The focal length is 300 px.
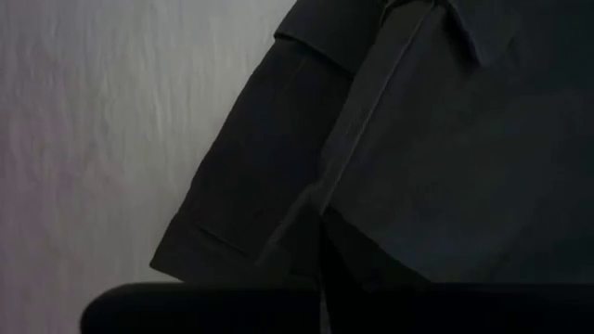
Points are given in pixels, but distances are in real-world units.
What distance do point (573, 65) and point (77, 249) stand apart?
369 mm

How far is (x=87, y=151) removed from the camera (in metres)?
0.207

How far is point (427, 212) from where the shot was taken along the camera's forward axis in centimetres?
20.4

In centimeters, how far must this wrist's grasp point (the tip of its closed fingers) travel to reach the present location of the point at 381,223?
9.7

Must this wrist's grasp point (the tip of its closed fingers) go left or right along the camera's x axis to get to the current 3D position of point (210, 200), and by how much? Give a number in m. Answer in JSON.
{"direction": "left", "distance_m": 0.073}

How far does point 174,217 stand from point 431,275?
7.21 inches

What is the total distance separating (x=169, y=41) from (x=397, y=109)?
0.166 metres

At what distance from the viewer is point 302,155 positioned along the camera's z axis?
0.710 ft

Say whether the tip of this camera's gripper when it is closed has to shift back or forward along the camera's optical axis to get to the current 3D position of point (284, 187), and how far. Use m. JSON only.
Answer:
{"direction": "forward", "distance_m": 0.105}

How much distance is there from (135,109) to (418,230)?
213mm

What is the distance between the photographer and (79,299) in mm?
205

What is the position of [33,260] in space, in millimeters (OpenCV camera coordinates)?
(-181, 61, 203)

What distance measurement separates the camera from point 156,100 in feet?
0.694

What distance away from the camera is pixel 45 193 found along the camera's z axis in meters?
0.204

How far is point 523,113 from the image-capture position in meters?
0.211

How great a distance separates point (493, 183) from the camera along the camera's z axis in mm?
212

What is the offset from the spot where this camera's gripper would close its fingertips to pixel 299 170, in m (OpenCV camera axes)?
(-0.010, -0.019, 0.106)

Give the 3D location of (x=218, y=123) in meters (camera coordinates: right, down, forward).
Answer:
(-0.058, -0.033, 0.215)

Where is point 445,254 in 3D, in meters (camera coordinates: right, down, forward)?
(0.102, 0.059, 0.209)

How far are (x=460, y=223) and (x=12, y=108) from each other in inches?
12.57

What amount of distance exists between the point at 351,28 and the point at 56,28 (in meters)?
0.208

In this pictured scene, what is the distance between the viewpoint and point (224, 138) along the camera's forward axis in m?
0.213
